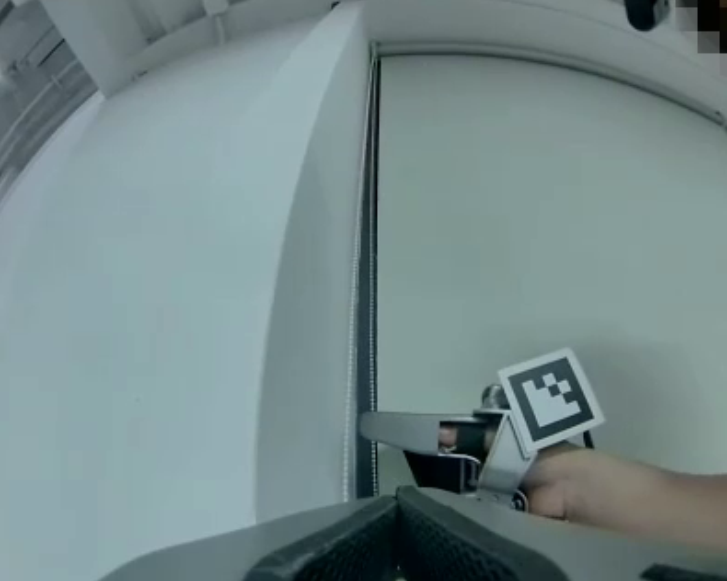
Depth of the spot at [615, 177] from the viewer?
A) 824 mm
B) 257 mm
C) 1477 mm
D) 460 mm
D)

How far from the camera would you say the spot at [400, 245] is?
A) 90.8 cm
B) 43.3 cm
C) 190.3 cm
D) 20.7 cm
B)

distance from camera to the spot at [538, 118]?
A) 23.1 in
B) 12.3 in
A)

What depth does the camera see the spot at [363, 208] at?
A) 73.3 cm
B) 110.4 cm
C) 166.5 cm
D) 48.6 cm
D)

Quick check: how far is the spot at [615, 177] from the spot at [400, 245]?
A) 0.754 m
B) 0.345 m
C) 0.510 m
C)

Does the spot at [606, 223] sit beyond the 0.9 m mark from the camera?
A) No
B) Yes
A)

